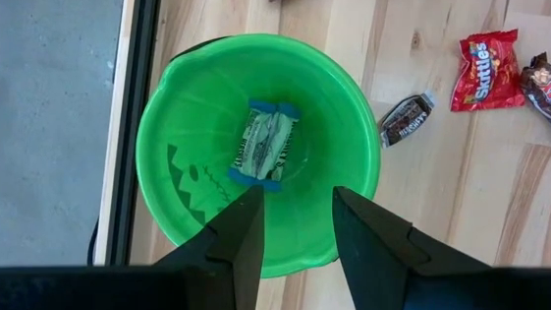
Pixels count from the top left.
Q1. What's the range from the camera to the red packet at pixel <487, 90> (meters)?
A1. About 0.316 m.

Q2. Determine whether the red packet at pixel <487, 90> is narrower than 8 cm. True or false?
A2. true

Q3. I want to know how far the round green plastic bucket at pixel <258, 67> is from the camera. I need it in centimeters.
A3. The camera is 25.0 cm from the round green plastic bucket at pixel <258, 67>.

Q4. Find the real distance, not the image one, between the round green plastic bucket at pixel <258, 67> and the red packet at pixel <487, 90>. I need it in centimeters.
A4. ~23.7 cm

